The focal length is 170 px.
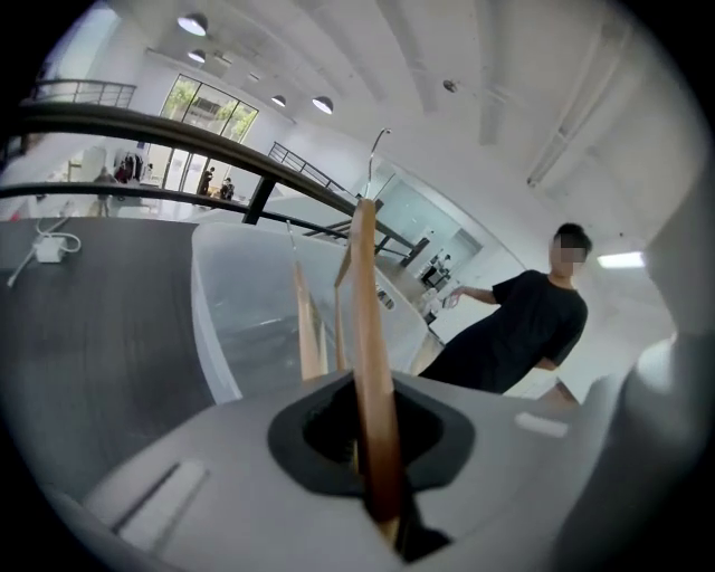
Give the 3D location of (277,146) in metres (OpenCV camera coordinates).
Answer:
(-3.393, -5.488, 5.126)

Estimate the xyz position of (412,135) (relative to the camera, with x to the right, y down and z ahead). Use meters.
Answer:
(1.141, -3.446, 3.034)

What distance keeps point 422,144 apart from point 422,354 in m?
4.227

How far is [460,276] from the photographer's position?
3.848 m

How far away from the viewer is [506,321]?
667 mm

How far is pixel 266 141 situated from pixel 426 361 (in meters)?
8.647

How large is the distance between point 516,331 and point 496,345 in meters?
0.118

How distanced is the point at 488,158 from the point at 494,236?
1.624m

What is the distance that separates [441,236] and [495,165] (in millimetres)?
2334

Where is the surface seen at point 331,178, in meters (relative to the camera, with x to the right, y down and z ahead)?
(-0.901, -3.019, 4.237)

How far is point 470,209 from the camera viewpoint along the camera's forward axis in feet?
9.013

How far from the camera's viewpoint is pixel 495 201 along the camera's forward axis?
2487mm

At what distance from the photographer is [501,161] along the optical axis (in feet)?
7.441

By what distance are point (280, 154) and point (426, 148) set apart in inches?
208.88

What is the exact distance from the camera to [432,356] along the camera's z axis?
7.982ft

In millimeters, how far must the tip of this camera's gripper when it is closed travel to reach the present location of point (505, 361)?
874

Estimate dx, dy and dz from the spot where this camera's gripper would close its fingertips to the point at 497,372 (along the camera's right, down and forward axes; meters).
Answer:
(0.623, 0.359, 0.501)

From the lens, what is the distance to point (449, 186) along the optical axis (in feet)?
9.443

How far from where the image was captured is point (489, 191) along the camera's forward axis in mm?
2509

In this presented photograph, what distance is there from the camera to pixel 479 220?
2.686 meters
